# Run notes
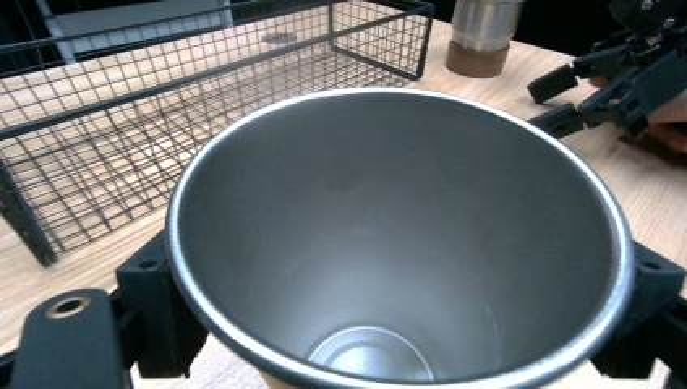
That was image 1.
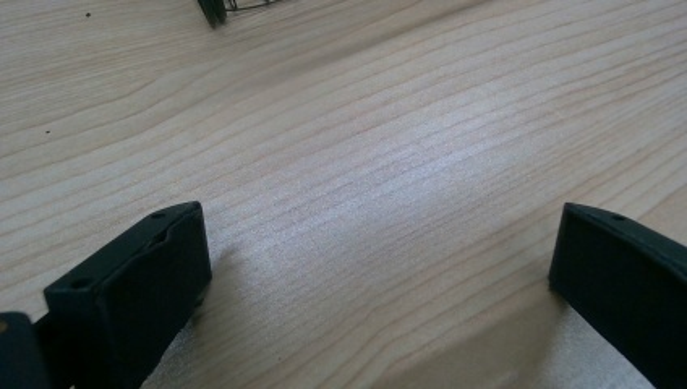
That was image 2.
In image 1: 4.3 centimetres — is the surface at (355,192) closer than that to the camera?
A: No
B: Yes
A
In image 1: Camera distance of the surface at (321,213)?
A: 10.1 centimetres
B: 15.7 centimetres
A
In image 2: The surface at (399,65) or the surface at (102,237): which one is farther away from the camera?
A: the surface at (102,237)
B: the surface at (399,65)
B
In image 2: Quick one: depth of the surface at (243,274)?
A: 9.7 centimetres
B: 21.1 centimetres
A
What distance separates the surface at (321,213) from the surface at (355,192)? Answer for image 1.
1.1 centimetres
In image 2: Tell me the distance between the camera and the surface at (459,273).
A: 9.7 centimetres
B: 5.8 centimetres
A
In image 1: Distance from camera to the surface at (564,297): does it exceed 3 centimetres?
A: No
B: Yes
B
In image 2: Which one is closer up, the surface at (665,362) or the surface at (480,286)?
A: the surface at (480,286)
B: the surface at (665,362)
B
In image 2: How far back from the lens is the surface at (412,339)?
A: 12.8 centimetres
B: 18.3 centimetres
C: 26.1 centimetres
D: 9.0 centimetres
D
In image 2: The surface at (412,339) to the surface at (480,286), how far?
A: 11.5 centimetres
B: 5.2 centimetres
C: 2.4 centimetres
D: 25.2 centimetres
C
